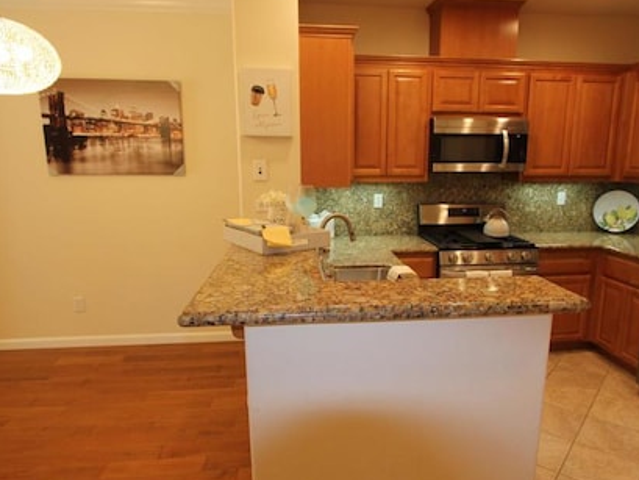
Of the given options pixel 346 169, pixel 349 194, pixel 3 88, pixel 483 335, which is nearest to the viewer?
pixel 483 335

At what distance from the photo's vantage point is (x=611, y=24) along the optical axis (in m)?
3.58

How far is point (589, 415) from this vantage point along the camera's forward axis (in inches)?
101

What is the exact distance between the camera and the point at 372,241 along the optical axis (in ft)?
10.8

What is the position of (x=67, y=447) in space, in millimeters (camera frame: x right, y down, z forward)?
(-1357, 1134, 2424)

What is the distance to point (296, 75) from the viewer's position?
2530 millimetres

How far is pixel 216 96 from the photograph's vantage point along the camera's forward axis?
3.51 meters

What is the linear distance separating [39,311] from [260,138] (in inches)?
98.8

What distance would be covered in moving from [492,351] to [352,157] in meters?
2.08

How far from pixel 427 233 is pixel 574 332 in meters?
1.43

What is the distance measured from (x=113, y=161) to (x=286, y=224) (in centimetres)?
208

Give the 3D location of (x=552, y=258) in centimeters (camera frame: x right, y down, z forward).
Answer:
(176, 15, 319)

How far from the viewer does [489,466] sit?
1229 millimetres

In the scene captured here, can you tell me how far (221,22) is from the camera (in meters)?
3.44

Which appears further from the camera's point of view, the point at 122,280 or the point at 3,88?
the point at 122,280

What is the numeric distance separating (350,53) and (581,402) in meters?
2.71

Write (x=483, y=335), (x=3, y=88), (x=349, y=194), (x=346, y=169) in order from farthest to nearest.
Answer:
(x=349, y=194) > (x=346, y=169) > (x=3, y=88) > (x=483, y=335)

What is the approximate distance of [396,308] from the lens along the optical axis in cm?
108

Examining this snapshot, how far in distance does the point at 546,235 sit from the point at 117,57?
11.9 ft

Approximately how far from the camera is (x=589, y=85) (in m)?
3.30

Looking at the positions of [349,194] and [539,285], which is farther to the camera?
[349,194]

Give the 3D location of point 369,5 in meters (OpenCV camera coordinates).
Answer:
(0.40, -1.80, 3.45)

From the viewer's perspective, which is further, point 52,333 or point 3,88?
point 52,333
